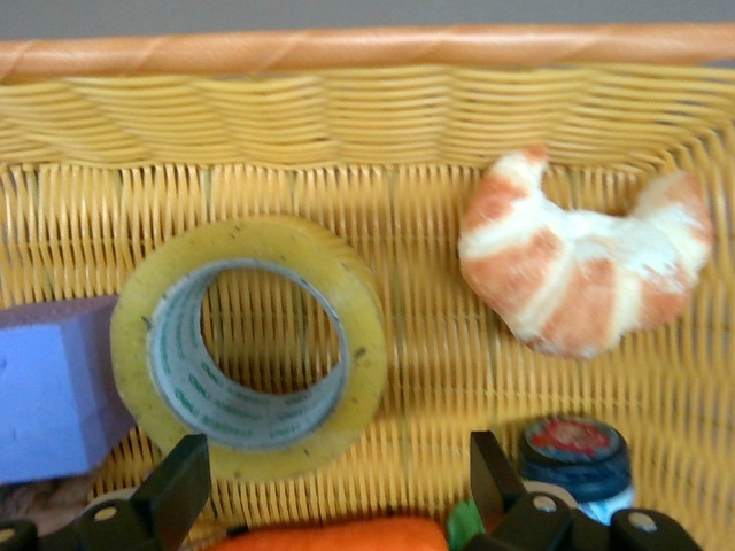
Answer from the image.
If the croissant slid a bit leftward in the camera's view, would the room between it and the gripper become larger or smaller?
smaller
If the gripper and the croissant were listed in the camera's left-to-right order, would the croissant come last?
yes
If the arm was aimed at the tape but stopped at the orange carrot, on which side of its target did it miss, right or left?
right
